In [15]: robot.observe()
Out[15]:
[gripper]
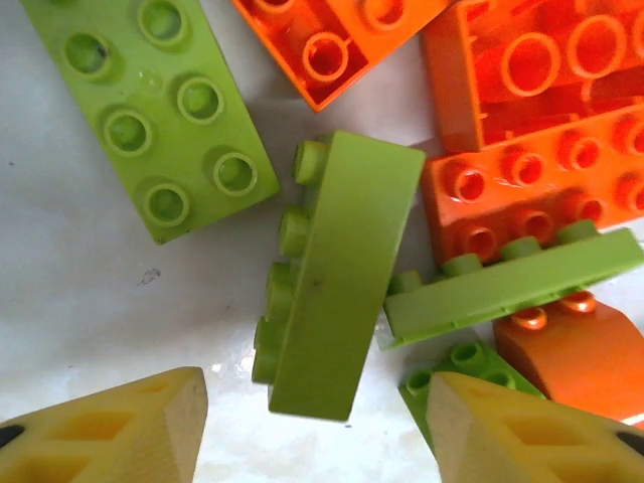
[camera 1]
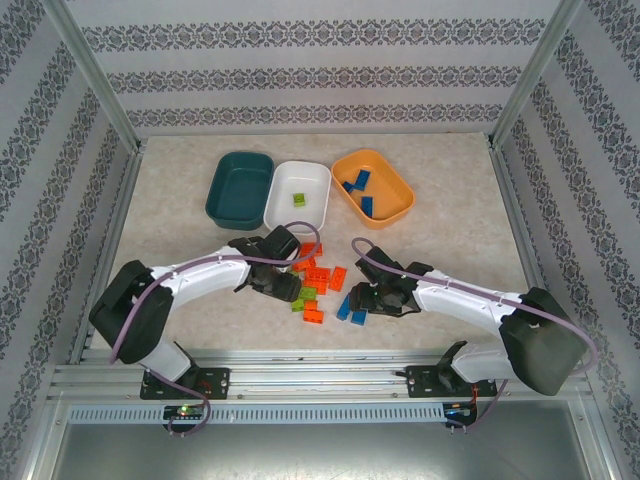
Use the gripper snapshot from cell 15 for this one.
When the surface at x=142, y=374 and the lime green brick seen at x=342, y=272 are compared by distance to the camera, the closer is the lime green brick seen at x=342, y=272.
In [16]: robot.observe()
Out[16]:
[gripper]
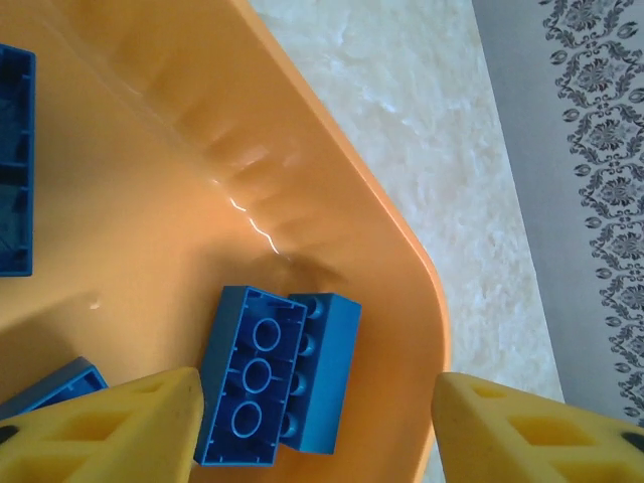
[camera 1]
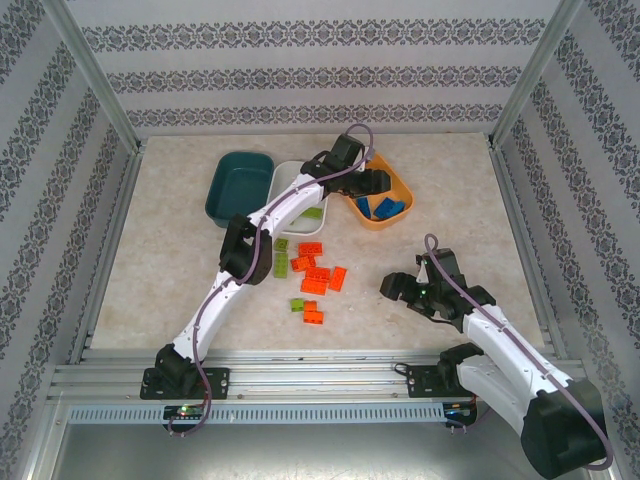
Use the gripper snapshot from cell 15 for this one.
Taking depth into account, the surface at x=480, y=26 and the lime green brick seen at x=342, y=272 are 6.5 cm apart.
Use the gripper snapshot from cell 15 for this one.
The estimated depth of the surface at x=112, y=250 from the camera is 10.7 cm.
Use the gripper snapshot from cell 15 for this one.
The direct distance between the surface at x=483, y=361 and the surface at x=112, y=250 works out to 10.9 cm.
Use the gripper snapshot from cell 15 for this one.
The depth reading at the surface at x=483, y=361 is 11.4 cm.
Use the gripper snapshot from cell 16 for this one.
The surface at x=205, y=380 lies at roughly 15.3 cm from the camera.
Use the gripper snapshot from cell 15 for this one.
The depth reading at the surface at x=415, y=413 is 11.5 cm.
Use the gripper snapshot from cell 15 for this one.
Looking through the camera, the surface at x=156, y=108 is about 8.2 cm away.
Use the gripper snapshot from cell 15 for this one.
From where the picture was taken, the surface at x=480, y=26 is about 9.1 cm away.
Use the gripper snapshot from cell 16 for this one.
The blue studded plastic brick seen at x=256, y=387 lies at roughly 15.4 cm from the camera.
